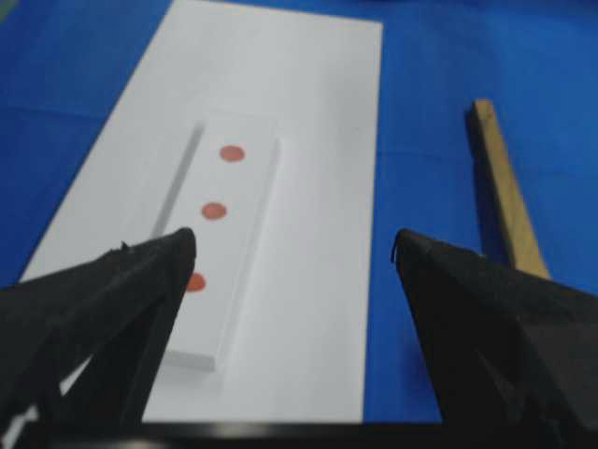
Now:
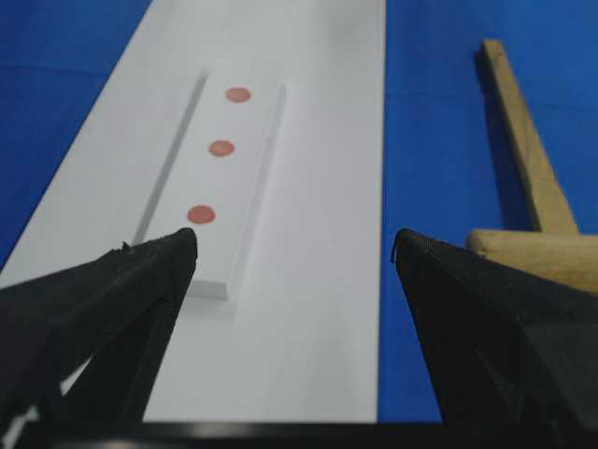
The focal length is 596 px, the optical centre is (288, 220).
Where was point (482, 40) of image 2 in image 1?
[473, 100]
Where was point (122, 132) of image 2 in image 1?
[117, 185]
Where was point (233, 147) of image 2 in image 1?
[225, 210]
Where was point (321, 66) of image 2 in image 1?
[315, 121]
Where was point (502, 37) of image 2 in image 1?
[492, 98]
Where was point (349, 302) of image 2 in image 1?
[334, 375]
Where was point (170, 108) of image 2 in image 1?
[165, 161]
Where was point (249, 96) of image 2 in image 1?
[242, 156]
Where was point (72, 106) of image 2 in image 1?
[68, 154]
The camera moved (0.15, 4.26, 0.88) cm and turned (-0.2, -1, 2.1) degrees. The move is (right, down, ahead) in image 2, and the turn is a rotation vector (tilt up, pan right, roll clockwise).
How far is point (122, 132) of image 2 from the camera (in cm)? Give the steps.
In image 1: (117, 185)
Lens distortion: small
With the camera's turn undone = (117, 185) rotated by (0.2, 1, -2.1) degrees = (127, 189)
Disparity in y = 189 − 132 = 57 px
Pixels from centre = 189 − 220 = -31 px
Depth = (focal length × move down − pixels from centre × move ahead) / disparity = (596 × 4.26 − (-31) × 0.88) / 57 = (2538.96 − (-27.28)) / 57 = 2566.24 / 57 = 45.0 cm
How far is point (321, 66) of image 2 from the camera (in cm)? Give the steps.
In image 1: (315, 121)
Lens distortion: small
With the camera's turn undone = (315, 121) rotated by (0.2, 1, -2.1) degrees = (322, 118)
Disparity in y = 118 − 66 = 52 px
Pixels from centre = 118 − 220 = -102 px
Depth = (focal length × move down − pixels from centre × move ahead) / disparity = (596 × 4.26 − (-102) × 0.88) / 52 = (2538.96 − (-89.76)) / 52 = 2628.72 / 52 = 50.6 cm
